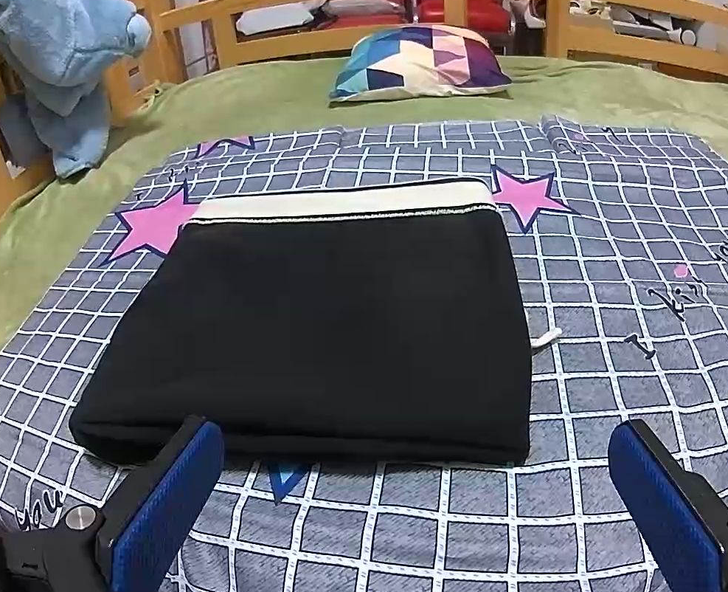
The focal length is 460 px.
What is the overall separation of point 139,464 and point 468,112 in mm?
752

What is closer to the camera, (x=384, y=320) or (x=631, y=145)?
(x=384, y=320)

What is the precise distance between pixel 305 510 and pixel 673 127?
90.7cm

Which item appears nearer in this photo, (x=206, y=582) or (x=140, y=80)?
(x=206, y=582)

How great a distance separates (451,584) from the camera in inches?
8.63

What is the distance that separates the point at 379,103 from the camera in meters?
0.848

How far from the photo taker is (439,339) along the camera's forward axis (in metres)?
0.306

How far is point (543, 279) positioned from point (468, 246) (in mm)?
103

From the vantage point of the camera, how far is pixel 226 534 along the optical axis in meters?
0.256

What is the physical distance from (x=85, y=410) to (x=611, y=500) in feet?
1.228

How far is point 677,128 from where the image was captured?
0.700 metres

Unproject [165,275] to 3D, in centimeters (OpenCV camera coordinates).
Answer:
(-19.1, -1.9, 40.8)

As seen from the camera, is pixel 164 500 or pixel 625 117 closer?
pixel 164 500

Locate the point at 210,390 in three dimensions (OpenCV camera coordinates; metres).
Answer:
(-0.106, 0.064, 0.295)

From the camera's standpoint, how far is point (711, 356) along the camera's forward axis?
0.302 metres

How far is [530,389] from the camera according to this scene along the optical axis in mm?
289

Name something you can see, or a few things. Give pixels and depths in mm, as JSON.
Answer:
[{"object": "folded black pants", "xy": [319, 334], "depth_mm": 323}]

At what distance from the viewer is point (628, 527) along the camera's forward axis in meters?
0.223
